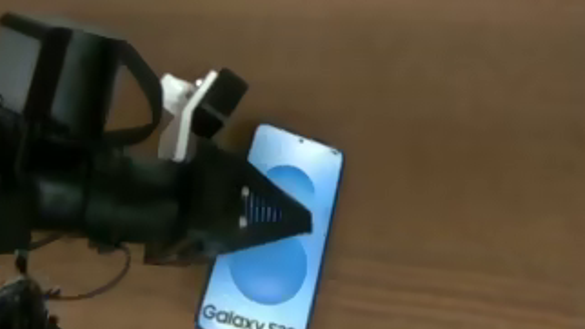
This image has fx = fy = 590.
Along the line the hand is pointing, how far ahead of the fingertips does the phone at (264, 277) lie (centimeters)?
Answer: 24.9 cm
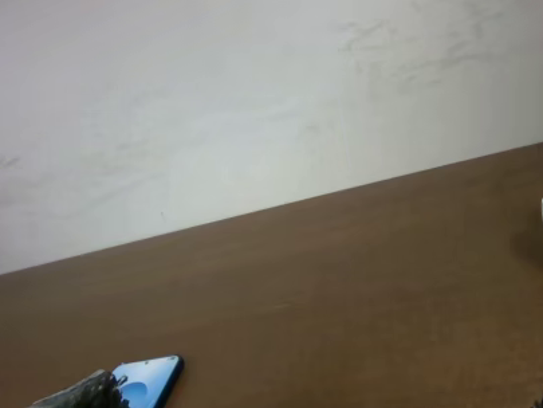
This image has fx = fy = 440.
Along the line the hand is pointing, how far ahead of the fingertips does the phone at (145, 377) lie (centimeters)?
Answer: 22.2 cm
